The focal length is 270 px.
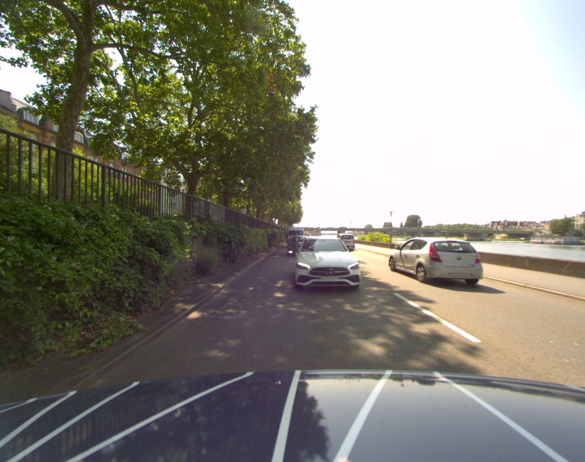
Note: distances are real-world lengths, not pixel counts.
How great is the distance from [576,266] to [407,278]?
19.5ft

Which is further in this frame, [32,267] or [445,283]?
[445,283]

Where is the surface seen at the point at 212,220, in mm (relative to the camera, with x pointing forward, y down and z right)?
(10915, -406, -3196)

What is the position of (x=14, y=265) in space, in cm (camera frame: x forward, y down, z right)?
(282, 36, -284)

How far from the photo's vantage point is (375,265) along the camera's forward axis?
46.4ft

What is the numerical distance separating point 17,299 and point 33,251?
2.10 feet

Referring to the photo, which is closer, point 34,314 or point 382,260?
point 34,314

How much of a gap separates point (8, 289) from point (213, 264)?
627 cm

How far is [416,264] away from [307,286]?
3894 millimetres

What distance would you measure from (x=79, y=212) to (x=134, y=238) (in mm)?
869

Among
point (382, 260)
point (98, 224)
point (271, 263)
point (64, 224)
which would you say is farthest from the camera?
point (382, 260)

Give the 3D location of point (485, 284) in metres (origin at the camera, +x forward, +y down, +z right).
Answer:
(6.55, 1.34, 4.81)

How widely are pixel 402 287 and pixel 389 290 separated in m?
0.84

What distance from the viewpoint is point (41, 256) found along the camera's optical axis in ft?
11.0

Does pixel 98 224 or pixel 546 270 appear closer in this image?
pixel 98 224

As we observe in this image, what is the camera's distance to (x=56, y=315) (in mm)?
3061

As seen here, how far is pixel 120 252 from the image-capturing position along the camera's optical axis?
4.40 metres

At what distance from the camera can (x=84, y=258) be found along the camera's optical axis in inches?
143

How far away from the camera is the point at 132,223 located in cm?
525

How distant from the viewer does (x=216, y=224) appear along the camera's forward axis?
38.0 feet

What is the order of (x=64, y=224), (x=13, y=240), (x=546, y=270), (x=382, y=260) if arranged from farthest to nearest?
(x=382, y=260) → (x=546, y=270) → (x=64, y=224) → (x=13, y=240)

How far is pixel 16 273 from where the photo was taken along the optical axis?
288 cm

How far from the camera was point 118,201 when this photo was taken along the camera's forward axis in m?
5.33
